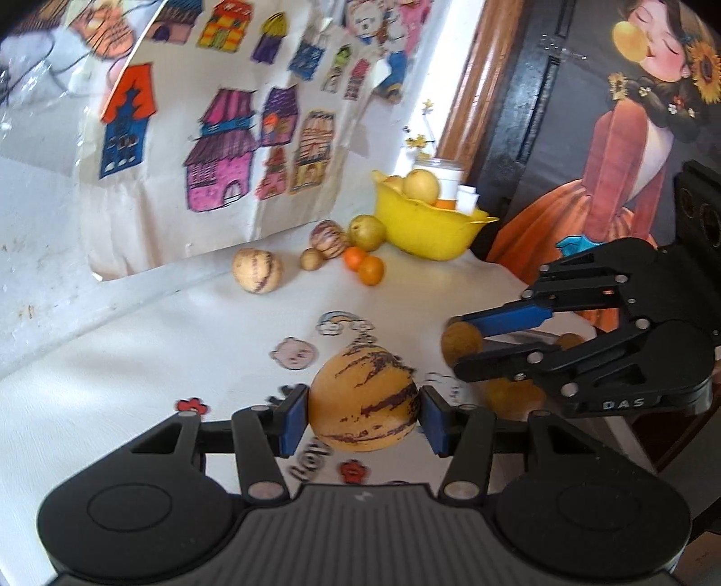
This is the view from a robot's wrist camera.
From where the picture was taken, the spot at pixel 540,104 is about sixty-three centimetres away.
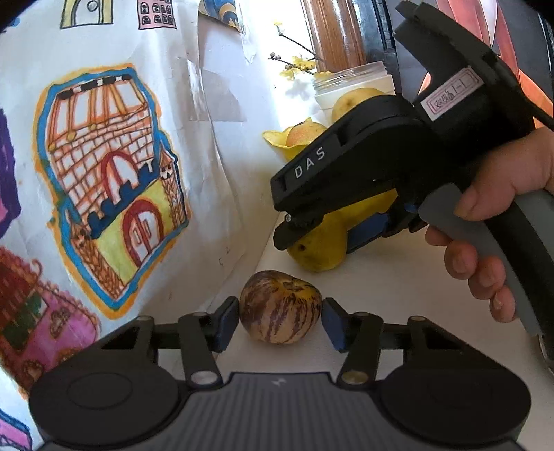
From where the picture was taken, the spot at pixel 439,185 is about ten centimetres away.
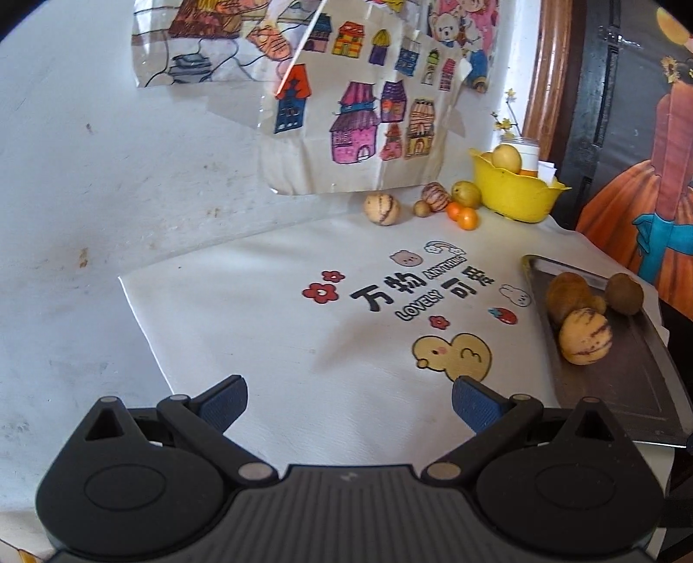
From where the picture was taken, the spot at pixel 170,259 is about twenty-nine centimetres away.
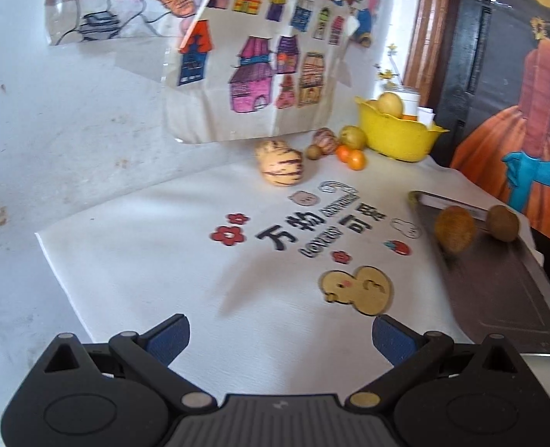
From where the picture was taken, the spot at pixel 318,237 is about twenty-eight centimetres away.
